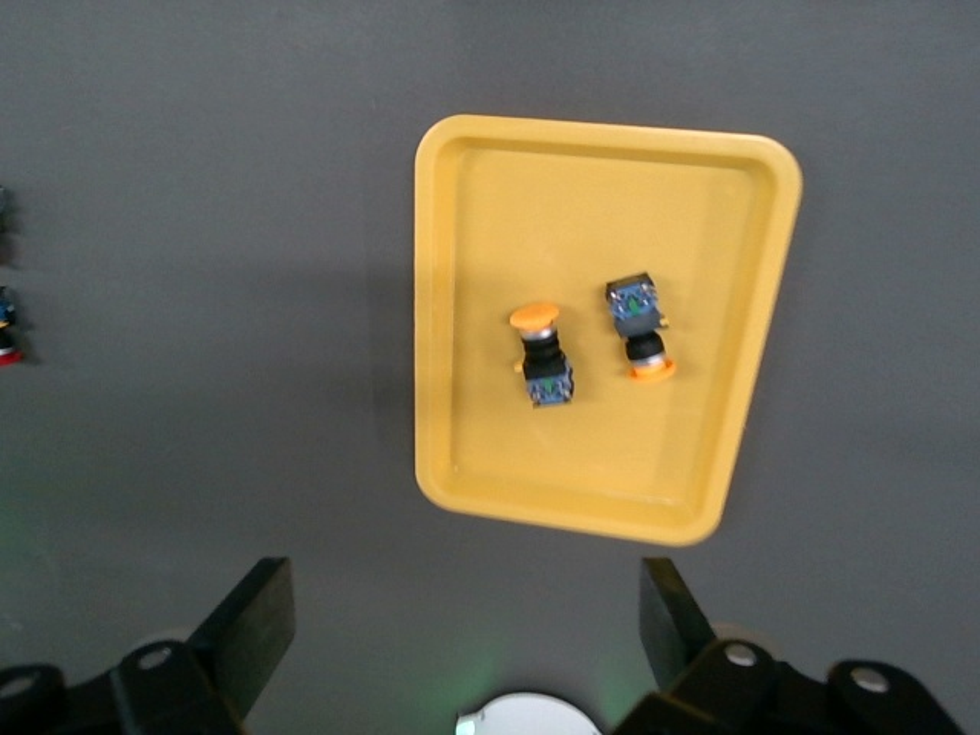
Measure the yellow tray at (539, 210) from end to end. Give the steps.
Real size ≈ 33.5 cm
Endpoints: (581, 530), (612, 126)
Size in the image = √((612 − 581)² + (530 − 126)²) = 405 px
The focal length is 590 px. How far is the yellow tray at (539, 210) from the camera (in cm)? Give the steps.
Depth = focal length × real size / size in the image = 590 × 33.5 / 405 = 48.8 cm
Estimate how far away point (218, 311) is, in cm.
54.4
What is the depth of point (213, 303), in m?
0.54
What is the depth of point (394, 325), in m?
0.52
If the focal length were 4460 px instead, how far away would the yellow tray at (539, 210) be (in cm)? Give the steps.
Depth = focal length × real size / size in the image = 4460 × 33.5 / 405 = 368.9 cm
